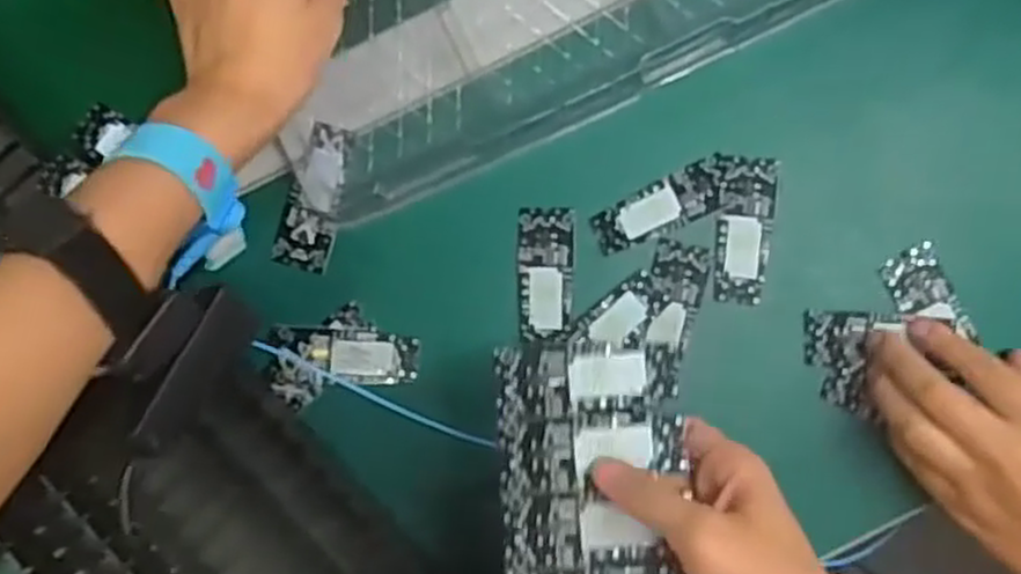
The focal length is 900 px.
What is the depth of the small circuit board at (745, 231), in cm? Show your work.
Edge pixels: (751, 159), (737, 304)
Real span ≈ 7.4 cm
Apparent span = √((751 - 737)² + (304 - 159)²) = 146 px
Distance = focal length × real span / apparent span = 900 × 7.4 / 146 = 45.6 cm
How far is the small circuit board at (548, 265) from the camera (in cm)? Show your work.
Edge pixels: (545, 208), (545, 337)
Real span ≈ 6.6 cm
Apparent span = 337 - 208 = 129 px
Distance = focal length × real span / apparent span = 900 × 6.6 / 129 = 46.0 cm
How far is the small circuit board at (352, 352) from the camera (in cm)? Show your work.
Edge pixels: (267, 339), (419, 348)
Real span ≈ 7.7 cm
Apparent span = √((419 - 267)² + (348 - 339)²) = 152 px
Distance = focal length × real span / apparent span = 900 × 7.7 / 152 = 45.6 cm
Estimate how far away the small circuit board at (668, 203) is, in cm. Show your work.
Edge pixels: (597, 236), (746, 161)
Real span ≈ 8.6 cm
Apparent span = √((746 - 597)² + (236 - 161)²) = 167 px
Distance = focal length × real span / apparent span = 900 × 8.6 / 167 = 46.3 cm
